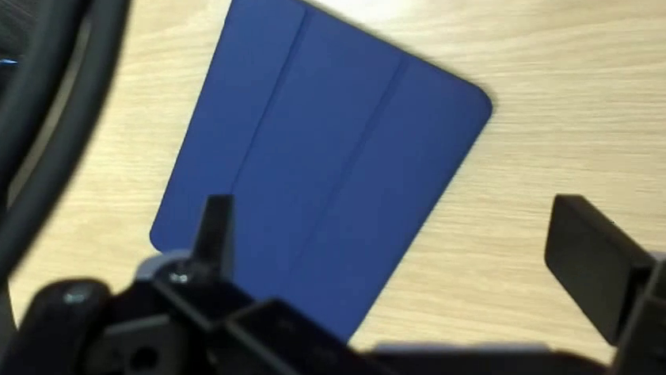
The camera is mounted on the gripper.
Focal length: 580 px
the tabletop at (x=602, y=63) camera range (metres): 0.39
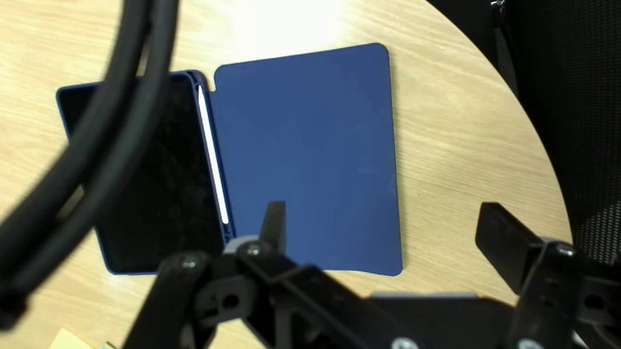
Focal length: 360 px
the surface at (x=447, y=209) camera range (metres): 0.41
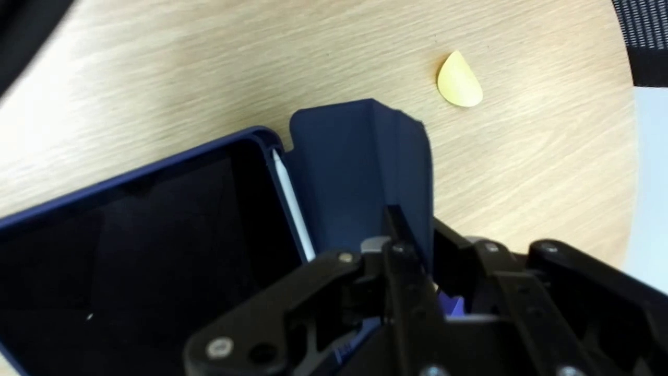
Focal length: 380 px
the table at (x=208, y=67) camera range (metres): 0.24
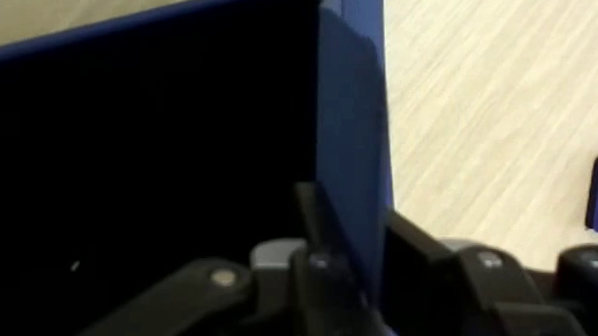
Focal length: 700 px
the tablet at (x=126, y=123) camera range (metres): 0.23
